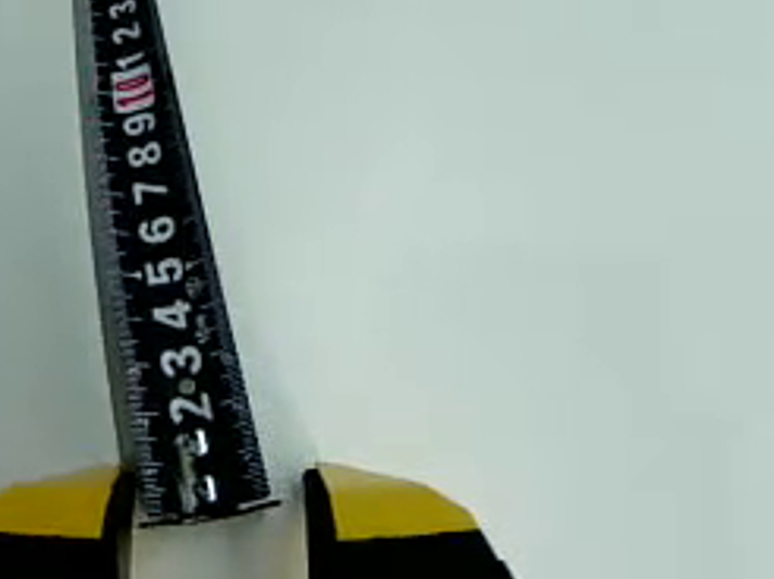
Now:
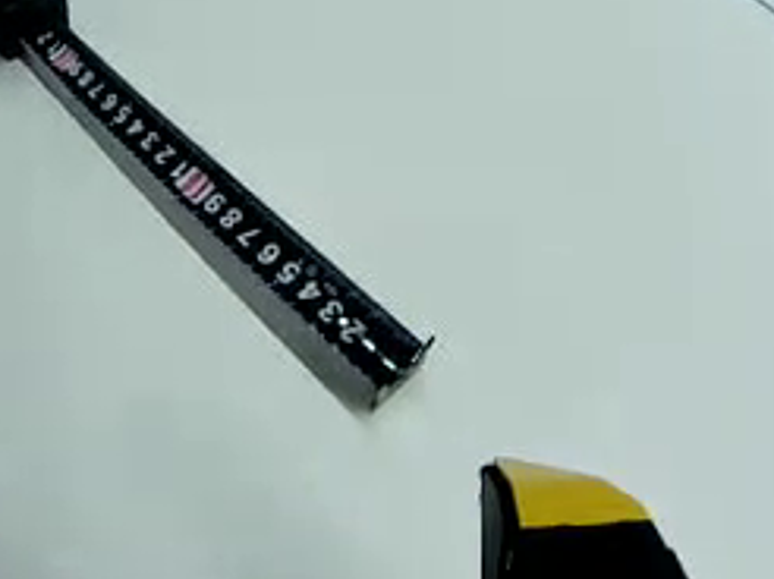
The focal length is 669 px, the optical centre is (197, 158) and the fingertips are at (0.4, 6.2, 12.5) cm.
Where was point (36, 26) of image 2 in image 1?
out of view
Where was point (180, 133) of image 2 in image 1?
[156, 14]
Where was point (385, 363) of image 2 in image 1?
[201, 484]
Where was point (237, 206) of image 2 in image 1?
[161, 141]
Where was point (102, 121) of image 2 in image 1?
out of view
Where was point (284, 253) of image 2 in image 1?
[177, 240]
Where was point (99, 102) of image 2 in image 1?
out of view
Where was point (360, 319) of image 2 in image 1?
[211, 398]
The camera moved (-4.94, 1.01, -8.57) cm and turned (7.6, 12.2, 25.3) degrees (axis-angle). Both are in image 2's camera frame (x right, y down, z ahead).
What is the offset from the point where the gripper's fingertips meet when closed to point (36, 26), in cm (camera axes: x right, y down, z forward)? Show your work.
Same point in image 1: out of view, so can't triangulate
Depth by eye ≈ 30.5 cm
Right of the camera ≈ -7.6 cm
Down from the camera ≈ -6.2 cm
Offset = (right, down, depth) - fingertips = (-7.6, -6.2, 30.5) - (0.4, 6.2, 12.5) = (-8.0, -12.4, 18.0) cm
Between the fingers? no
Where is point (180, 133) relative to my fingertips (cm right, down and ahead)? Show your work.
Same point in image 1: (156, 14)
Lens distortion: small
With the camera's turn undone = (156, 14) rotated by (-7.6, -12.2, -25.3) degrees = (-25, 162)
Parallax in x = -25 - 180 = -205 px
Pixels from centre = -25 - 197 = -222 px
Depth = (focal length × move right - pixels from centre × move ahead) / parallax = (669 × (-4.94) - (-222) × (-8.57)) / (-205) = (-3304.86 - 1902.54) / (-205) = -5207.4 / (-205) = 25.4 cm
Right of the camera = (x - centre x) × depth / focal length = (180 - 197) × 25.4 / 669 = -0.6 cm
Down from the camera = (y - centre y) × depth / focal length = (133 - 158) × 25.4 / 669 = -0.9 cm
Offset = (right, down, depth) - fingertips = (-0.6, -0.9, 25.4) - (0.4, 6.2, 12.5) = (-1.0, -7.1, 12.9) cm
Between the fingers? no
